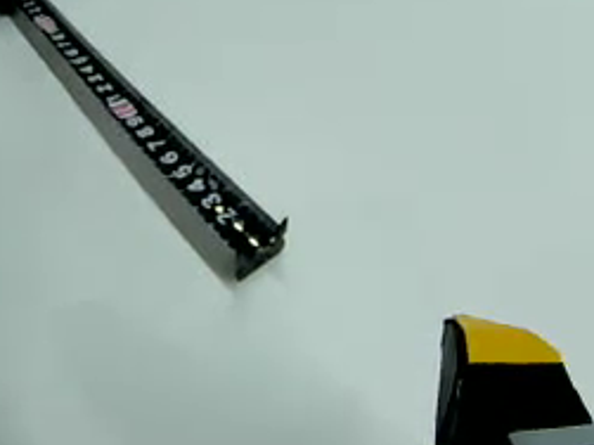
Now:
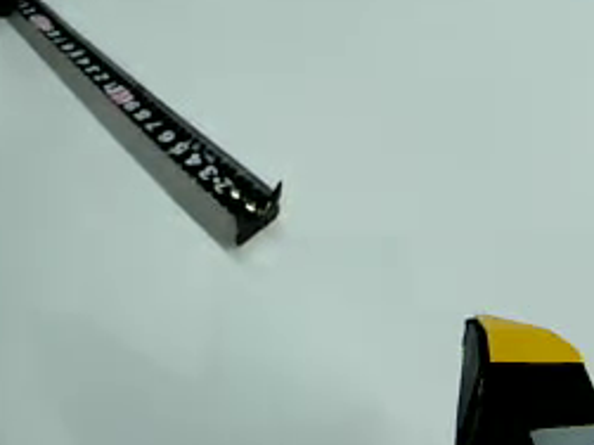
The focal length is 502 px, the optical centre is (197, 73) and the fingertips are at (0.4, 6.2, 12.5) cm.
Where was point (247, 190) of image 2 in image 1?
[251, 222]
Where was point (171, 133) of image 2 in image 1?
[174, 154]
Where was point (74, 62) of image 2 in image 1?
[77, 70]
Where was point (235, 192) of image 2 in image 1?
[238, 224]
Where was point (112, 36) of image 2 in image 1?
[118, 40]
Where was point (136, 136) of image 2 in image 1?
[137, 155]
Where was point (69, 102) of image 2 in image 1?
[72, 111]
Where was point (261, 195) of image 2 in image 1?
[265, 229]
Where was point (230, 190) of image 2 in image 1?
[233, 221]
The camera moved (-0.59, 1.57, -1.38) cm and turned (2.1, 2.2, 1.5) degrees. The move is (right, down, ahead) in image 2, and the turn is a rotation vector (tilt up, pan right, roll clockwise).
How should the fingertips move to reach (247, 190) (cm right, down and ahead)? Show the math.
Match in image 1: (251, 222)
Lens distortion: small
Corrected for the turn = (251, 222) rotated by (-2.1, -2.2, -1.5) degrees = (236, 240)
Shift in y = 240 − 190 = 50 px
Pixels from centre = 240 − 73 = 167 px
Depth = (focal length × move down − pixels from centre × move ahead) ÷ shift = (502 × 1.57 − 167 × (-1.38)) ÷ 50 = (788.14 − (-230.46)) ÷ 50 = 1018.6 ÷ 50 = 20.4 cm
Right of the camera ≈ 2.1 cm
Down from the camera ≈ 4.9 cm
Offset = (right, down, depth) − fingertips = (2.1, 4.9, 20.4) − (0.4, 6.2, 12.5) = (1.7, -1.3, 7.9) cm
Between the fingers? no
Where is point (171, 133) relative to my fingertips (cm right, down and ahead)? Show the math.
Match in image 1: (174, 154)
Lens distortion: small
Corrected for the turn = (174, 154) rotated by (-2.1, -2.2, -1.5) degrees = (157, 174)
Shift in y = 174 − 133 = 41 px
Pixels from centre = 174 − 73 = 101 px
Depth = (focal length × move down − pixels from centre × move ahead) ÷ shift = (502 × 1.57 − 101 × (-1.38)) ÷ 41 = (788.14 − (-139.38)) ÷ 41 = 927.52 ÷ 41 = 22.6 cm
Right of the camera = (x − centre x) × depth ÷ focal length = (171 − 197) × 22.6 ÷ 502 = -1.2 cm
Down from the camera = (y − centre y) × depth ÷ focal length = (133 − 73) × 22.6 ÷ 502 = 2.7 cm
Offset = (right, down, depth) − fingertips = (-1.2, 2.7, 22.6) − (0.4, 6.2, 12.5) = (-1.6, -3.5, 10.1) cm
Between the fingers? no
